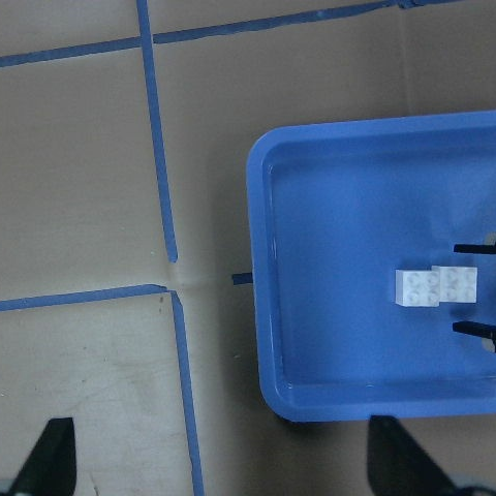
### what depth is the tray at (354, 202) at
456 mm

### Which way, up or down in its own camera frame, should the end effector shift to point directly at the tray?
Up

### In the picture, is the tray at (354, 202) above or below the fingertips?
Above

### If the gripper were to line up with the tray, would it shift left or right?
Right

